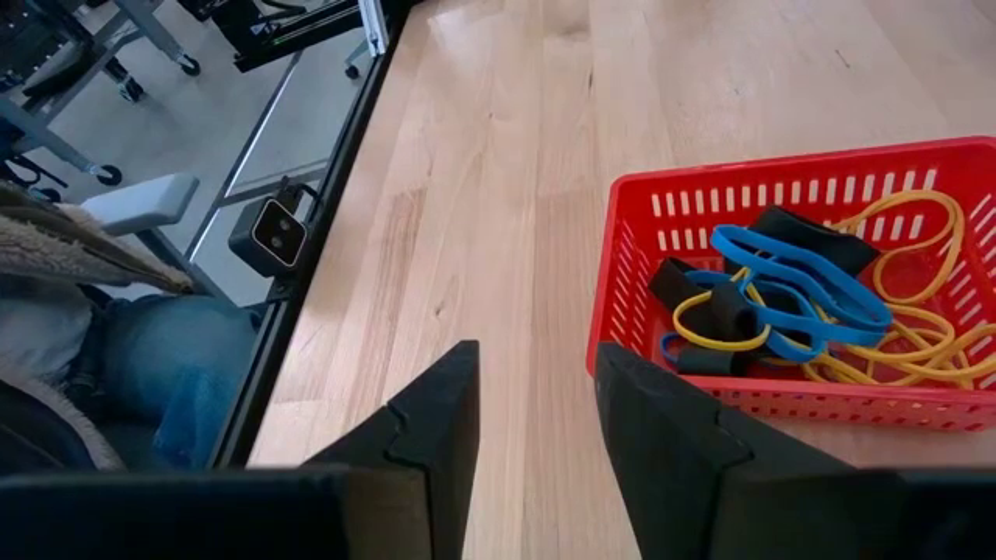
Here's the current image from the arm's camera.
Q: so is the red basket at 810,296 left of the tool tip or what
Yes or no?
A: No
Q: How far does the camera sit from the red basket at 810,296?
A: 21.7 cm
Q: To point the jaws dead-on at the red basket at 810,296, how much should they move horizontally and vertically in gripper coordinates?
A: 12.5 cm right, then 2.8 cm down
